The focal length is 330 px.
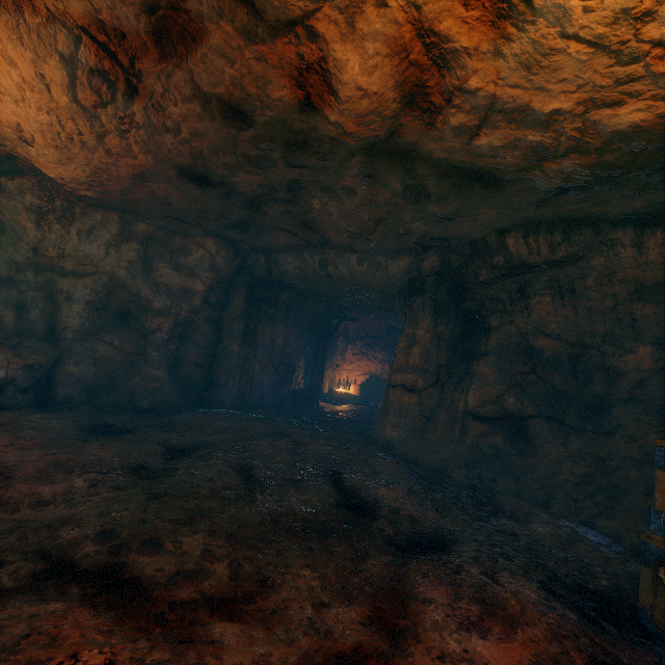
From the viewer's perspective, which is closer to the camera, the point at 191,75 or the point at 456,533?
the point at 191,75

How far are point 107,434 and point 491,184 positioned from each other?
8.00m

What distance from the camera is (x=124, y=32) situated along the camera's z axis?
372cm

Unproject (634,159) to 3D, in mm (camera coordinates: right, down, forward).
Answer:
(3188, -1827, 3512)

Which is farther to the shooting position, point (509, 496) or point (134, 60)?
point (509, 496)

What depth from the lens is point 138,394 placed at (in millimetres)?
8867

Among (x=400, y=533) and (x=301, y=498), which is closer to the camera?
(x=400, y=533)

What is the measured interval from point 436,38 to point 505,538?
5.82m

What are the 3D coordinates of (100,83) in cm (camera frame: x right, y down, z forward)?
(-296, -318, 424)

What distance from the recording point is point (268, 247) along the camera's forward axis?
1035 centimetres

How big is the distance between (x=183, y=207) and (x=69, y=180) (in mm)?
1901

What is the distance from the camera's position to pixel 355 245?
894cm

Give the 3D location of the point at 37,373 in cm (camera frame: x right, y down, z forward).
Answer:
(-666, 93, 752)

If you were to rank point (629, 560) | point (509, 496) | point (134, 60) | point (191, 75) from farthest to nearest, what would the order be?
point (509, 496) → point (629, 560) → point (134, 60) → point (191, 75)

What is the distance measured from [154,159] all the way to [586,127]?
5.76m

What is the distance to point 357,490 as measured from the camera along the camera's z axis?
5.20 meters

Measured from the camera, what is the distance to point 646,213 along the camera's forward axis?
17.6ft

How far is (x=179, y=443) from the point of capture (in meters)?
6.10

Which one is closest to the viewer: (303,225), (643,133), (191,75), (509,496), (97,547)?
(97,547)

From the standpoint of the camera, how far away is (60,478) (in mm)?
3928

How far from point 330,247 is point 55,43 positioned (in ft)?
21.6

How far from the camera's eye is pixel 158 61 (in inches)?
155

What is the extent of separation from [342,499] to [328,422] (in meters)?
6.26
